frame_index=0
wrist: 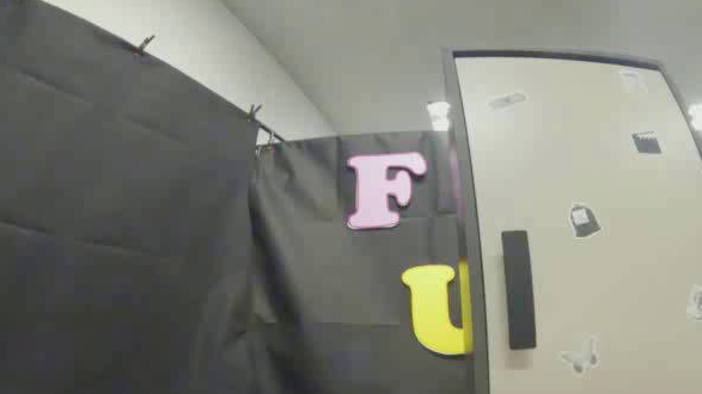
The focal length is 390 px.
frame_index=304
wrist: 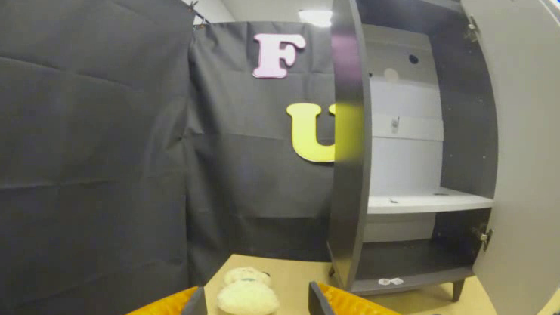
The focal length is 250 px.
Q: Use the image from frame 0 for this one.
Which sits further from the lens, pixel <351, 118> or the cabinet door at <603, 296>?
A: Pixel <351, 118>.
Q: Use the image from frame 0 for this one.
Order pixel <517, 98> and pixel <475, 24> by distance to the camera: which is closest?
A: Pixel <517, 98>.
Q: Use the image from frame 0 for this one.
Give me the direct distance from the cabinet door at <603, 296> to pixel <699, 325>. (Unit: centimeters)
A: Approximately 14.6 centimetres.
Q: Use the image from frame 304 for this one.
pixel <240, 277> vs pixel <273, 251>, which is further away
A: Pixel <273, 251>.
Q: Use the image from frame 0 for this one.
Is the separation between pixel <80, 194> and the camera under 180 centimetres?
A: Yes.
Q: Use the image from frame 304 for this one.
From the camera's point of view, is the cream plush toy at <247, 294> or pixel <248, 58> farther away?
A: Pixel <248, 58>.
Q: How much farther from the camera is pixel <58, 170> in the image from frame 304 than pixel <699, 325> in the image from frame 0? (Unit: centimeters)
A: 15.7 centimetres.
